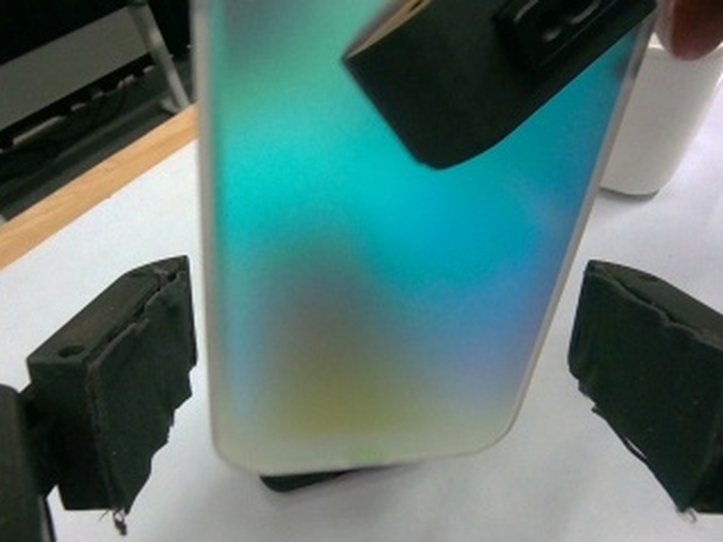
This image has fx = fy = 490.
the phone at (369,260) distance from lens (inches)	3.5
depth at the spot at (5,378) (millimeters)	274
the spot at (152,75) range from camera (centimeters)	208.8
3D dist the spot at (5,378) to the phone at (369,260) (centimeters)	28.5
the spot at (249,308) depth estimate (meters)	0.090
